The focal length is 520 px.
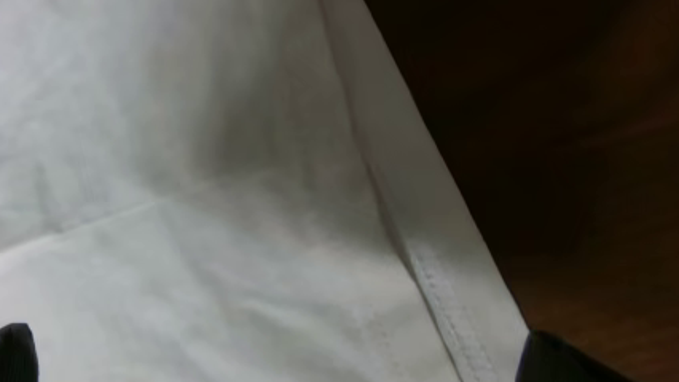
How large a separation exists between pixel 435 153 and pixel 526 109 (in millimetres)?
26

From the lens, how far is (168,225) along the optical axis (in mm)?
160

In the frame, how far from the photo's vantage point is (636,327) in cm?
14.3

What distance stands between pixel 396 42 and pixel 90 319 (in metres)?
0.129

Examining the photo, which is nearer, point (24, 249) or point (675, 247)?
point (675, 247)

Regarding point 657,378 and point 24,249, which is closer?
point 657,378

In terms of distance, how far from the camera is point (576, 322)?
0.145 meters

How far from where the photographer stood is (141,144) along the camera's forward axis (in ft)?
0.525

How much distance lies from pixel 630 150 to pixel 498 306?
53 millimetres

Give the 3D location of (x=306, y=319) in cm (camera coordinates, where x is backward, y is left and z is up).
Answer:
(-15.2, 1.0, -3.7)

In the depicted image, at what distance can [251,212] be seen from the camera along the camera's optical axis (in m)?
0.157

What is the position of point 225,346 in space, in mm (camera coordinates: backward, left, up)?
(-155, 35, -47)

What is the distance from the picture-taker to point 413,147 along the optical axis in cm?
15.0

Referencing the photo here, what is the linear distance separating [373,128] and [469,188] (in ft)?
0.103

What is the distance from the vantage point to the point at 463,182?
5.82 inches

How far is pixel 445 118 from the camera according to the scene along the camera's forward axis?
0.148 meters

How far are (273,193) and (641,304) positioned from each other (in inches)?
4.03

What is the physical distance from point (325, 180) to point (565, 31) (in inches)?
2.97

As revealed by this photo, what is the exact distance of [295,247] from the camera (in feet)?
0.505

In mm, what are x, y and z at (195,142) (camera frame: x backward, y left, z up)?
(-159, 46, 15)
